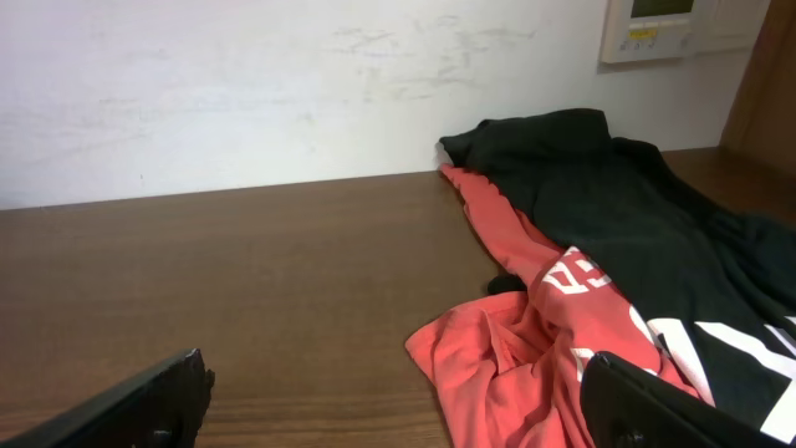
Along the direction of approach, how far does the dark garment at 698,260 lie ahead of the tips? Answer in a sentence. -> The dark garment at 698,260 lies ahead of the gripper tips, along the gripper axis, by 20.5 centimetres.
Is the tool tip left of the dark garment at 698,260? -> yes
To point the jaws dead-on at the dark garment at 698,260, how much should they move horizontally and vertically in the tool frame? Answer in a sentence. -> The in-plane displacement from the gripper axis to the dark garment at 698,260 amounts to 23.8 centimetres right and 8.7 centimetres down.
